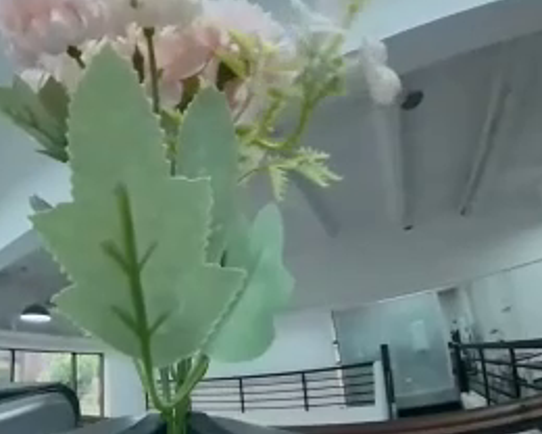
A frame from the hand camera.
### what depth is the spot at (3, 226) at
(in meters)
2.15 meters

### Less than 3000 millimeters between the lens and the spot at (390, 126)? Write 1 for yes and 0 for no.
0

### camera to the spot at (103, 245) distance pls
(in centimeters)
8 centimeters

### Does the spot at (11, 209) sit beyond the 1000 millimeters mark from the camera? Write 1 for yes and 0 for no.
1

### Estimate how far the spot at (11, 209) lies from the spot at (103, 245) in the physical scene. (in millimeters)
3000 millimeters

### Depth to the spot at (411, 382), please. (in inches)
245 inches

